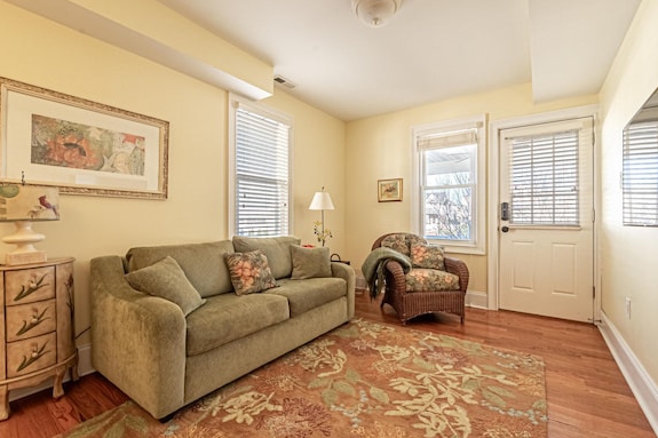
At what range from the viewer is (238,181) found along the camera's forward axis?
331cm

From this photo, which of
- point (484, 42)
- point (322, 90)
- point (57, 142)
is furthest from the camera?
point (322, 90)

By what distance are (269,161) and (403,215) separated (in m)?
1.98

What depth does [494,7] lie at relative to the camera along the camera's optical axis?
7.30 ft

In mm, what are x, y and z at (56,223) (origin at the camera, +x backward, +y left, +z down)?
(-2096, 1810, 35)

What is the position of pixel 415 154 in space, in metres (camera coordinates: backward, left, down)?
(-4.19, -1.21, -0.88)

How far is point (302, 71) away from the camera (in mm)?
3263

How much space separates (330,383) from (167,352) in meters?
1.01

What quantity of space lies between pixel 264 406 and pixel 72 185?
1964mm

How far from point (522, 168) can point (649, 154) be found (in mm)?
1892

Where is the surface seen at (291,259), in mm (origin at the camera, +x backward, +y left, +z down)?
(-3145, 384, 419)

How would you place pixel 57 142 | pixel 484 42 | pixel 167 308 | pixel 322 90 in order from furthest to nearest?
1. pixel 322 90
2. pixel 484 42
3. pixel 57 142
4. pixel 167 308

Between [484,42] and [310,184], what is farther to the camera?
[310,184]

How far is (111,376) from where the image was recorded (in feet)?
6.35

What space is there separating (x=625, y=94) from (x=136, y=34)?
3603 millimetres

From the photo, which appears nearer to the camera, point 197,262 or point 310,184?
point 197,262

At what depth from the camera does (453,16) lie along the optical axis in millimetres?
2337

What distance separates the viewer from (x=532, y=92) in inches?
125

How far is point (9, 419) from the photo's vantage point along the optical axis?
1709mm

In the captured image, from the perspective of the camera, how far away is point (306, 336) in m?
2.52

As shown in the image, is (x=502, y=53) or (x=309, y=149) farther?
(x=309, y=149)

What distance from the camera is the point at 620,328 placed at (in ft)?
7.60

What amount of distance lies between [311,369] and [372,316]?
1.35 m
